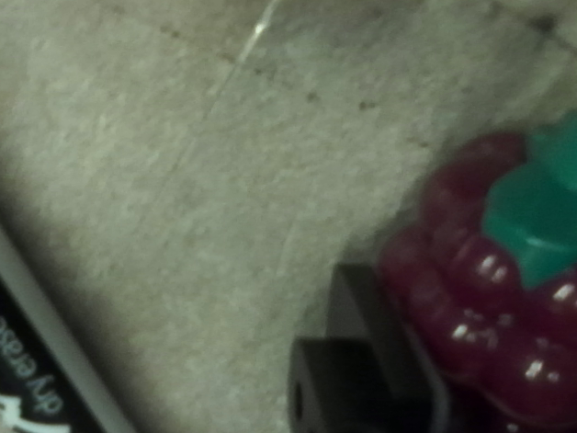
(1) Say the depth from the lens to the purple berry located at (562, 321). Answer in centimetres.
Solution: It's about 13.4 cm away.
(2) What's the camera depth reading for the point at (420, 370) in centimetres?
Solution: Close to 12.9 cm.
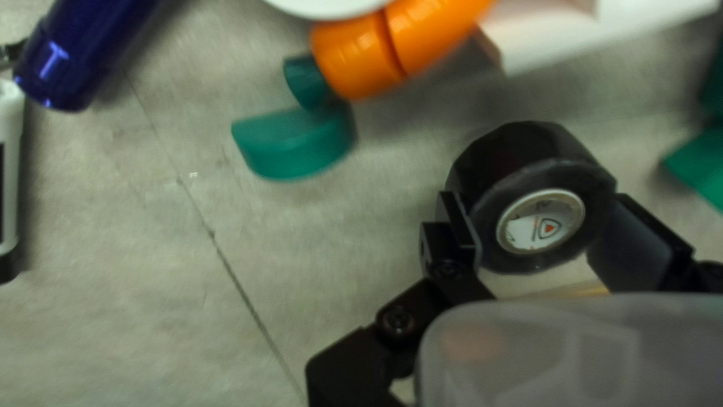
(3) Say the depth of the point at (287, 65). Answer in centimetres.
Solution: It's about 13.7 cm away.
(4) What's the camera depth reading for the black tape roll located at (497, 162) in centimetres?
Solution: Close to 13.6 cm.
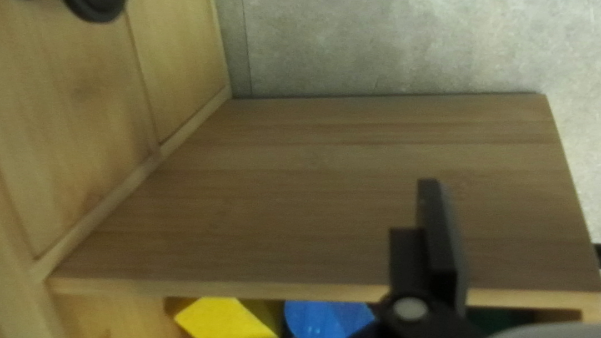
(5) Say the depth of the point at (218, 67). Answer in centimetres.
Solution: It's about 30.4 cm away.
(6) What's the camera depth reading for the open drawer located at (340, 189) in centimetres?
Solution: Close to 20.9 cm.
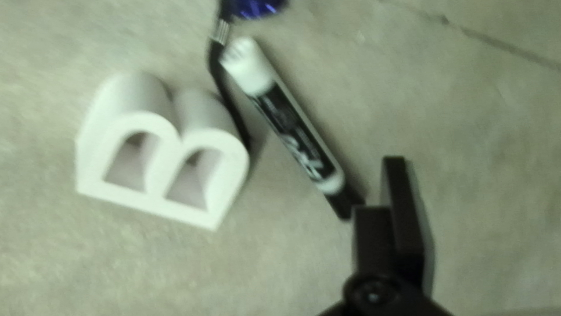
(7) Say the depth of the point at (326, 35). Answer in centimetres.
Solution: It's about 29.8 cm away.
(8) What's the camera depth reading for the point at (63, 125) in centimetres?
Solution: Close to 28.9 cm.
